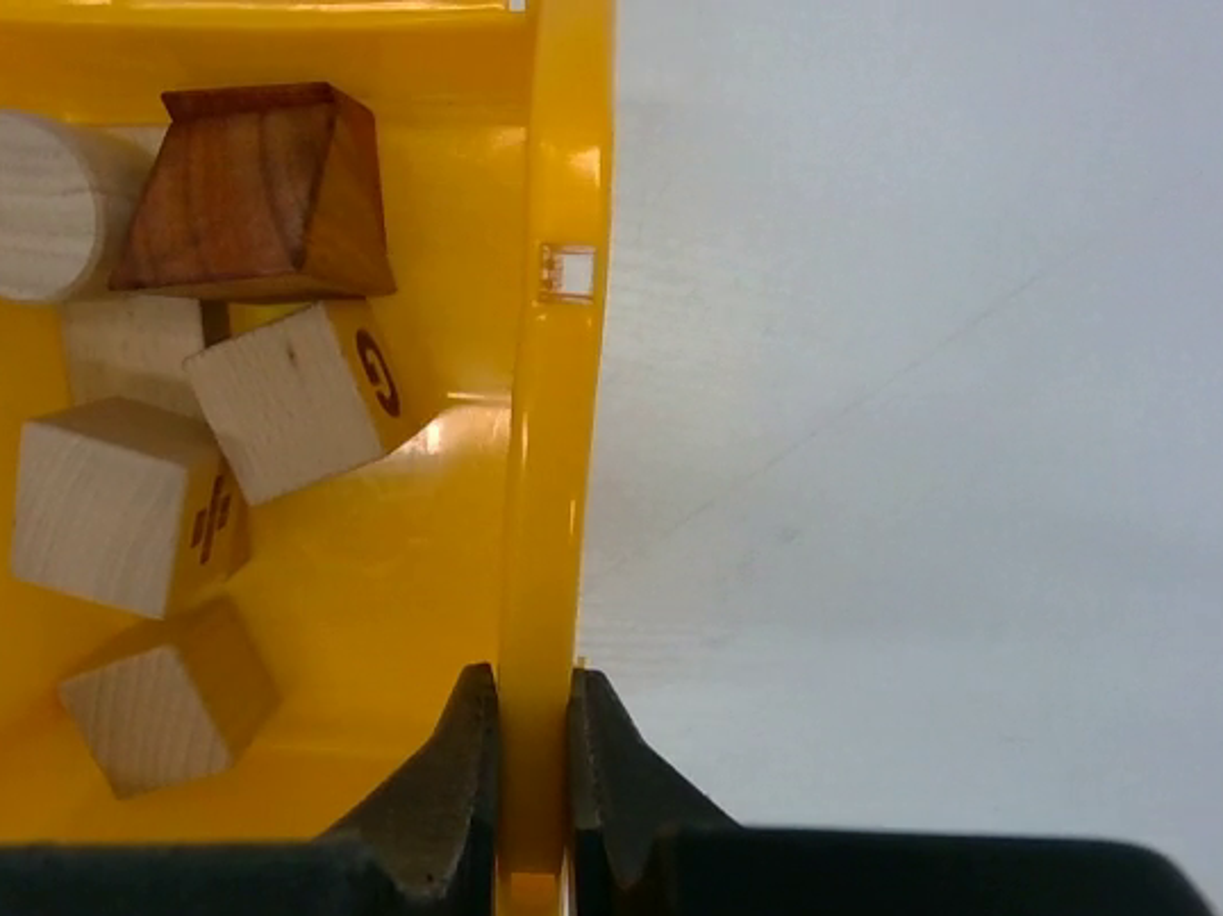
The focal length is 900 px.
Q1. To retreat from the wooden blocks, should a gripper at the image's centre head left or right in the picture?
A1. Right

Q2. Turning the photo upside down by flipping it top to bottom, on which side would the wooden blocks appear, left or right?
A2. Left

